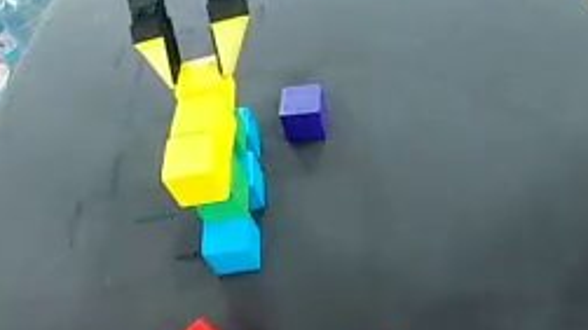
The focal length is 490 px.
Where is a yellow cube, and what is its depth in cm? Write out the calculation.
Pixel: (195, 160)
Opposite edges: (197, 132), (197, 204)
Size in pixels = 204 - 132 = 72 px
Real size: about 4.1 cm
Distance from the camera = focal length * real size / size in pixels = 490 * 4.1 / 72 = 27.9 cm
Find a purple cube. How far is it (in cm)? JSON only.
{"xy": [305, 118], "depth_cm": 35.3}
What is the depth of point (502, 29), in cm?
40.9
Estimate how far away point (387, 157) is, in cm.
35.4
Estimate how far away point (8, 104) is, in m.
0.50
